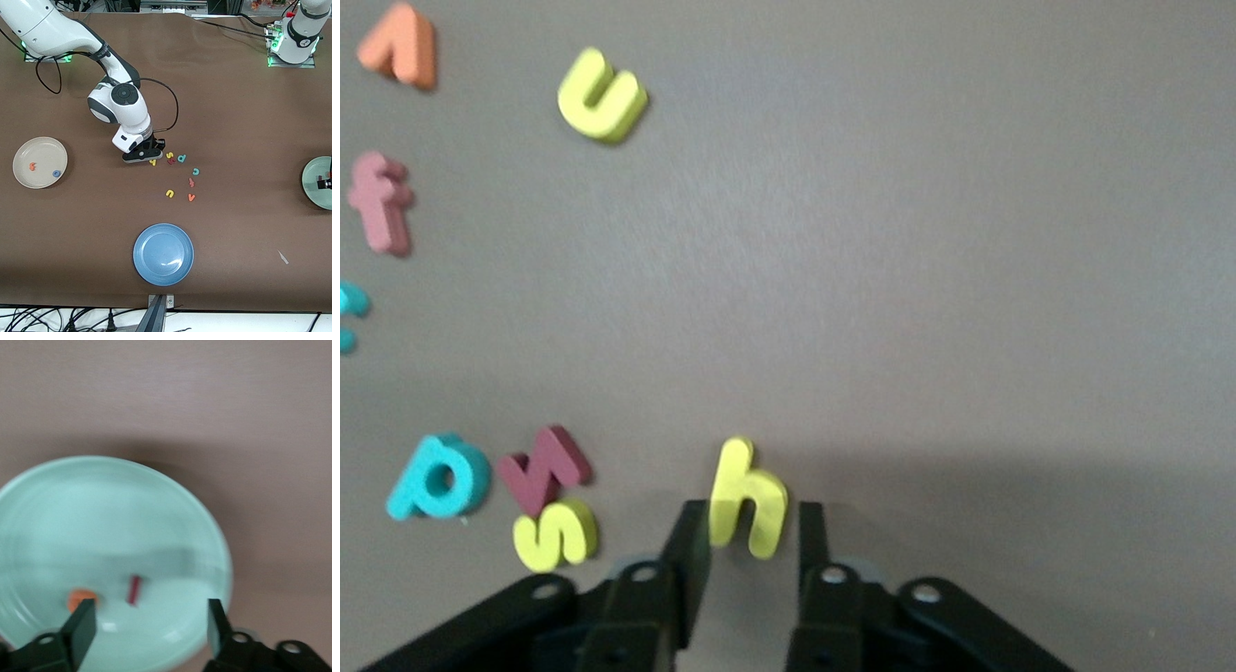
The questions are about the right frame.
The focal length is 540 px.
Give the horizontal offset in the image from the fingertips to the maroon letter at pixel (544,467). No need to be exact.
About 69 mm left, I think.
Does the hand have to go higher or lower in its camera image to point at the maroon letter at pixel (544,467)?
Up, toward the maroon letter at pixel (544,467).
